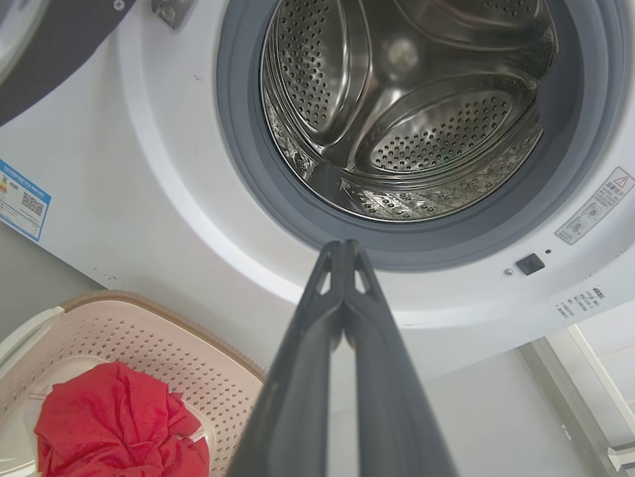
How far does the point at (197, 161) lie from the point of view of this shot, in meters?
Approximately 0.364 meters.
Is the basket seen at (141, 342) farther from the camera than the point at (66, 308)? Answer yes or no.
yes
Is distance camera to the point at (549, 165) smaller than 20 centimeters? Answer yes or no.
no
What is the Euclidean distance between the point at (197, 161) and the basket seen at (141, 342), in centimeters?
Around 25.8 centimeters.
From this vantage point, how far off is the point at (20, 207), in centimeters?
Close to 44.1 centimeters.
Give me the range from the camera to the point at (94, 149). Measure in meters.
Close to 0.358 meters.
